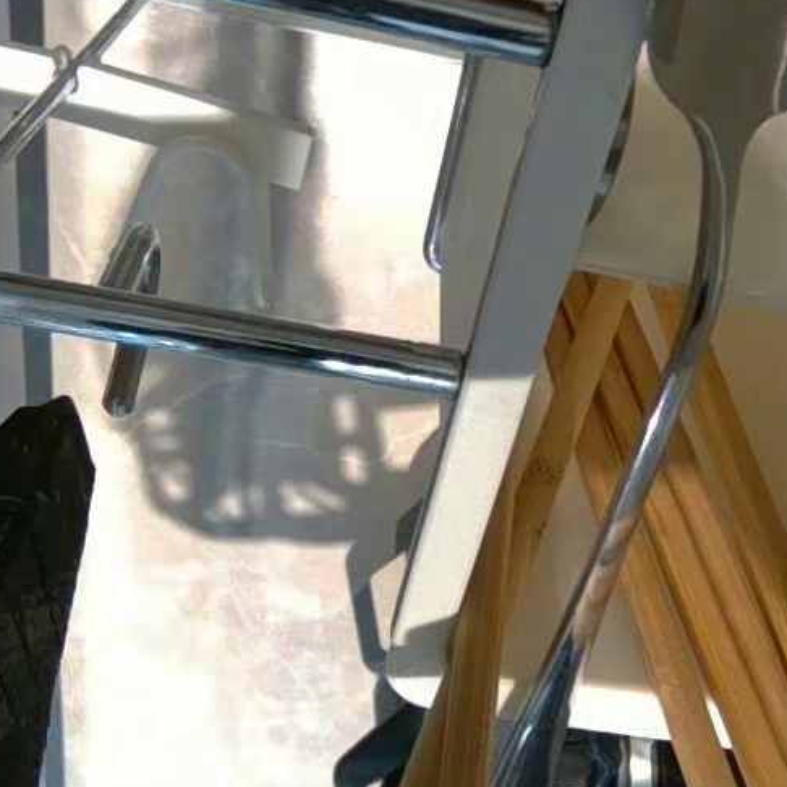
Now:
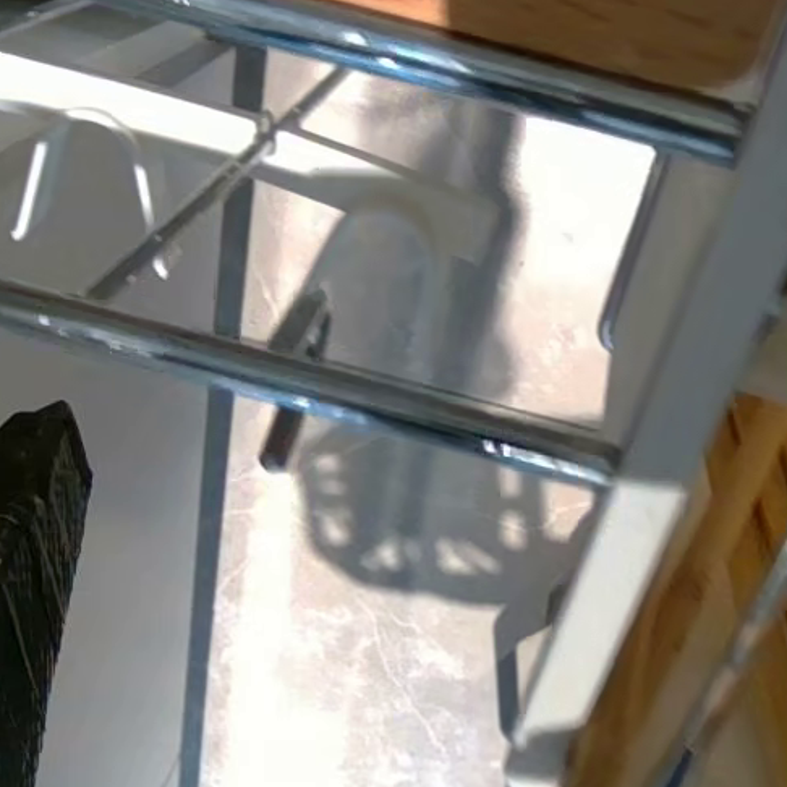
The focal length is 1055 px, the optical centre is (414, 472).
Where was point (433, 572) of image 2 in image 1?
[278, 516]
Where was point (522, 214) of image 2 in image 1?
[328, 148]
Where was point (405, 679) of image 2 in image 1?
[263, 625]
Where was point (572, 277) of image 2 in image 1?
[387, 208]
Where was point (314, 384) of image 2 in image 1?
[152, 319]
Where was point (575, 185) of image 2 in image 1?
[383, 115]
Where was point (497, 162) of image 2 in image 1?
[296, 95]
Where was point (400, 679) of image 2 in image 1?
[258, 626]
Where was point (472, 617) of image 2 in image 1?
[322, 556]
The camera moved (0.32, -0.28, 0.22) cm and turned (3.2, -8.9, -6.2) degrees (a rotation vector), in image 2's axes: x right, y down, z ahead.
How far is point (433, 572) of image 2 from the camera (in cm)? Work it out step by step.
Same point in image 1: (278, 516)
Lens distortion: small
Corrected for the turn = (278, 516) rotated by (-3.2, 8.9, 6.2) degrees = (435, 569)
Disparity in y = 569 - 572 = -3 px, too small to triangulate
Depth ≈ 88.1 cm
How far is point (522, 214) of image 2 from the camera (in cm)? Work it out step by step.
Same point in image 1: (328, 148)
Lens distortion: small
Corrected for the turn = (328, 148) rotated by (-3.2, 8.9, 6.2) degrees = (524, 212)
Disparity in x = 524 - 522 = 2 px, too small to triangulate
Depth ≈ 70.3 cm
